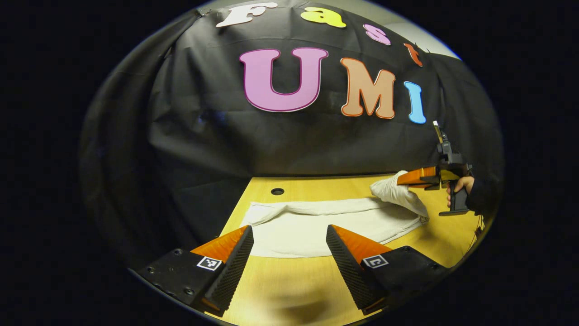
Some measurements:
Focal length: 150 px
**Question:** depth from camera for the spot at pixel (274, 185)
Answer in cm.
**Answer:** About 60.9 cm from the camera.

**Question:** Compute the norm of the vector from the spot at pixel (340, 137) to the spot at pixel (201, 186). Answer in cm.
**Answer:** Somewhere around 68.2 cm.

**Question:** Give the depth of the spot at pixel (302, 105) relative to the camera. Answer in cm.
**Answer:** Looks like 49.8 cm.

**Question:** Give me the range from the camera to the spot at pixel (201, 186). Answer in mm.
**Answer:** Estimated at 592 mm.

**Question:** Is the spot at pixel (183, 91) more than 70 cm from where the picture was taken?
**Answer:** no

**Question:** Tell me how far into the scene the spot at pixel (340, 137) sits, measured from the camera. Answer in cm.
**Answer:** The spot at pixel (340, 137) sits about 57.1 cm away.

